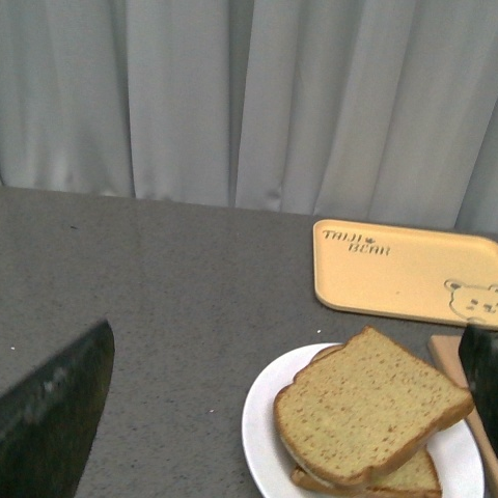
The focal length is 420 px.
**distance from camera to the plate located at column 265, row 469?**
12.7 inches

**vertical offset, wrist-cam image, gripper line to the plate located at column 265, row 469**
9.4 inches down

